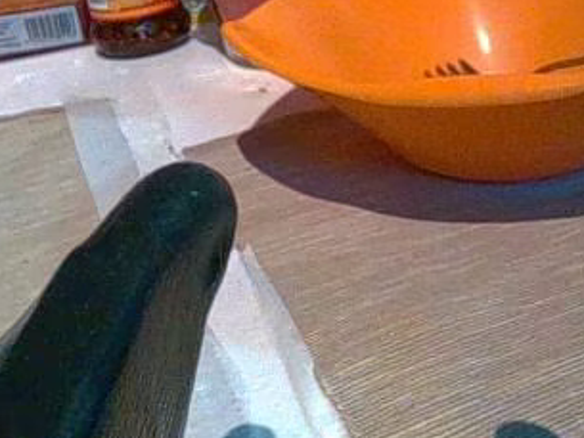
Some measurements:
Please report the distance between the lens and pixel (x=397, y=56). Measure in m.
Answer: Around 0.333 metres.
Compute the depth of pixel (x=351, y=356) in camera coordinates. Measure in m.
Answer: Looks like 0.205 metres.
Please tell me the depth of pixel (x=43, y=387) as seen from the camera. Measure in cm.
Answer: It's about 6.5 centimetres away.
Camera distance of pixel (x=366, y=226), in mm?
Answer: Looks like 258 millimetres.
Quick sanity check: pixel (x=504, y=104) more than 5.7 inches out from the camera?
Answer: Yes
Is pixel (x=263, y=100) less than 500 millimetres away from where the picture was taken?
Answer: Yes
